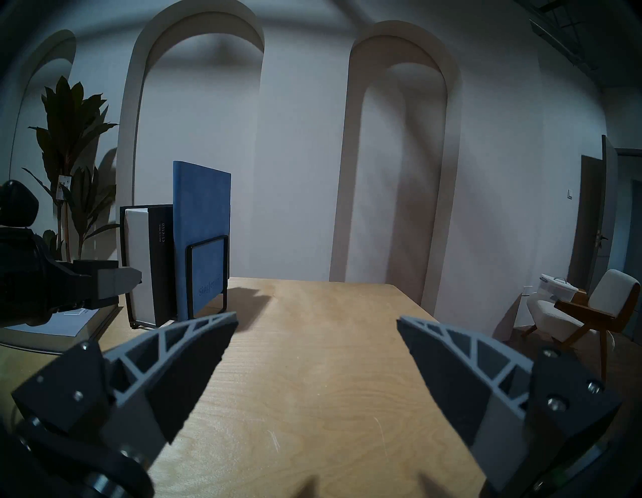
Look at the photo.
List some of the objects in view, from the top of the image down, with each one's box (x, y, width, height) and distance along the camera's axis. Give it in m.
blue book: [173, 161, 58, 160], 0.331 m
green potted plant: [61, 165, 59, 94], 1.116 m
black book: [120, 205, 57, 122], 0.260 m

